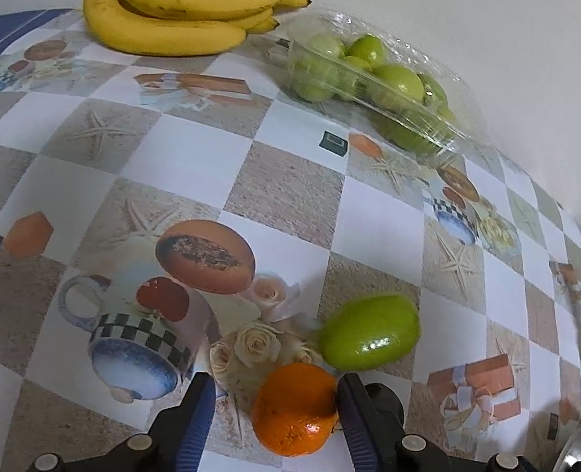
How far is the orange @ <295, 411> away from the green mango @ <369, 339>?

Approximately 5.0 centimeters.

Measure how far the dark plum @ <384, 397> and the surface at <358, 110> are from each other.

Approximately 24.3 centimeters.

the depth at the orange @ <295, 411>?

Approximately 10.3 centimeters.

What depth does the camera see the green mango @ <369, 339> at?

Approximately 13.6 centimeters.

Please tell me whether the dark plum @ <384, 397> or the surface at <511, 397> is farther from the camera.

The surface at <511, 397>.

